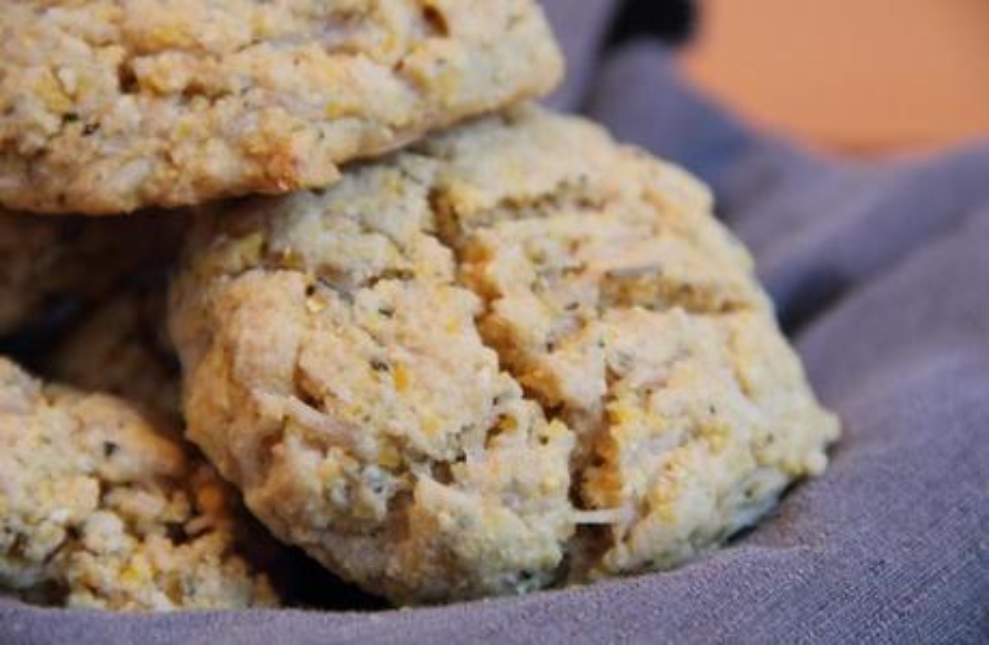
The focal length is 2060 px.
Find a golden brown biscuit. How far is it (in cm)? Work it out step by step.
Pixel: (495, 366)
Endpoints: (173, 334), (837, 424)
Apparent span = √((837 − 173)² + (424 − 334)²) = 670 px
Real span ≈ 7.0 cm
Distance = focal length × real span ÷ apparent span = 2060 × 7.0 ÷ 670 = 21.5 cm
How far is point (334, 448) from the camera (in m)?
0.205
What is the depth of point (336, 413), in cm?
20.5
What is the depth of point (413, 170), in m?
0.226
